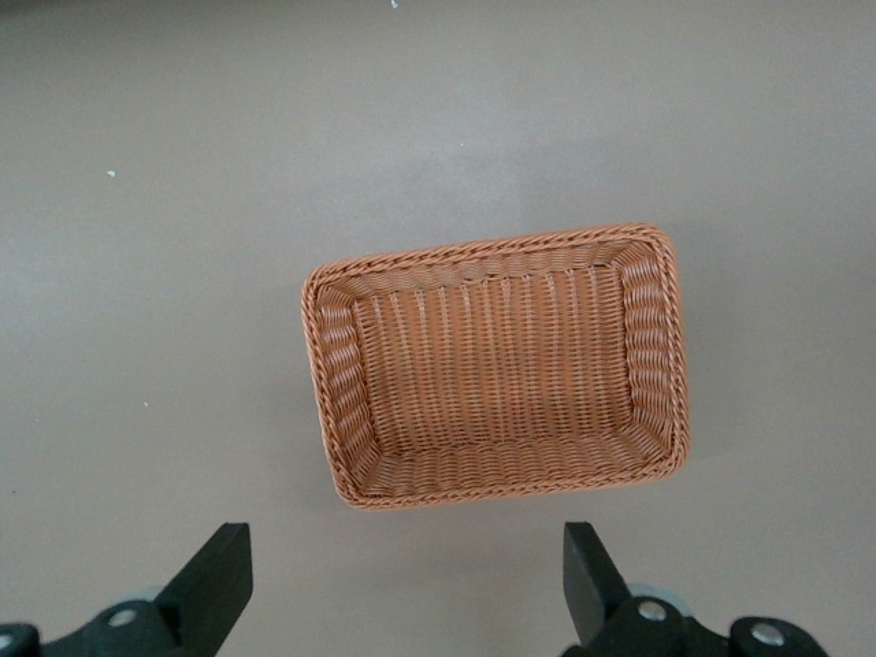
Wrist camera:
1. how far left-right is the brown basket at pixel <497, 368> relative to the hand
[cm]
6.8 cm to the right
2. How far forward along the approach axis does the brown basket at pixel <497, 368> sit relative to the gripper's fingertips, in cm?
39.4 cm
